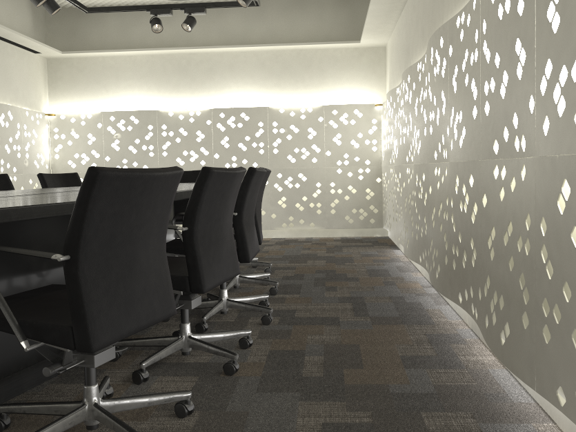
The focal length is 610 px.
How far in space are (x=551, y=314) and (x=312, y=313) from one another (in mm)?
1679

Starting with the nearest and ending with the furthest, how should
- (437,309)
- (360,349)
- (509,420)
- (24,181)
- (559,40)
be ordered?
(559,40)
(509,420)
(360,349)
(437,309)
(24,181)

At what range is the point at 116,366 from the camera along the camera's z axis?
235 cm

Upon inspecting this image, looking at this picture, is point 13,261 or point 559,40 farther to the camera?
point 13,261

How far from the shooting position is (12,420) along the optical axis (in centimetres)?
186

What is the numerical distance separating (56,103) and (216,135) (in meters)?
1.85

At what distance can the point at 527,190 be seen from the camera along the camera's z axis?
176 centimetres

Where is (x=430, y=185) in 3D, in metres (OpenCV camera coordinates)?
(0.80, -0.17, 3.43)

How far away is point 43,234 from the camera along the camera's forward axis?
219cm

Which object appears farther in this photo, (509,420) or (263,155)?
(263,155)

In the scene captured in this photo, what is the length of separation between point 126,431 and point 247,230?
143 centimetres

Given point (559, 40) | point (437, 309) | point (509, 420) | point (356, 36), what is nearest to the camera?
point (559, 40)

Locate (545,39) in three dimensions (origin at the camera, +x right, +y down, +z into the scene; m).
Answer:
(0.66, -0.45, 1.57)

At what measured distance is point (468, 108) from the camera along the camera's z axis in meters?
2.41

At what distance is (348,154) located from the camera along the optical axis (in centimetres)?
643

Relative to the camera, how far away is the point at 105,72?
21.9 feet

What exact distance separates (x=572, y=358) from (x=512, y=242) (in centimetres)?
51

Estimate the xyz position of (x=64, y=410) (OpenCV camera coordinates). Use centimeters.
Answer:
(-63, 55, 174)

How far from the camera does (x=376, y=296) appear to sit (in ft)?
11.6

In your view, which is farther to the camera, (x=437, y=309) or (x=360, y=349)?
(x=437, y=309)

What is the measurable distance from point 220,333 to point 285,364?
0.31 m

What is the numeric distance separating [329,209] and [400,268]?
2.09m

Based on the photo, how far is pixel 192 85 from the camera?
260 inches
